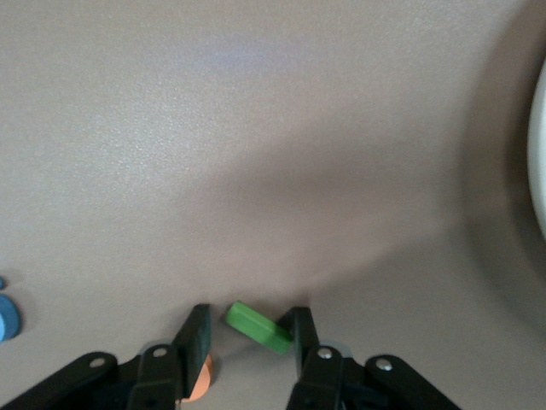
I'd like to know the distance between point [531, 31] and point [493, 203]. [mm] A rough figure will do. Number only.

72

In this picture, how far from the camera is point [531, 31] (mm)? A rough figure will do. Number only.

135

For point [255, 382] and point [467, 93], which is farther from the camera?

point [255, 382]

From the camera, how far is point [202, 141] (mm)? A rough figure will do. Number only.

145

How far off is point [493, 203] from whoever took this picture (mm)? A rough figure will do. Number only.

146

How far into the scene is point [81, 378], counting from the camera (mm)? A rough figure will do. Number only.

101

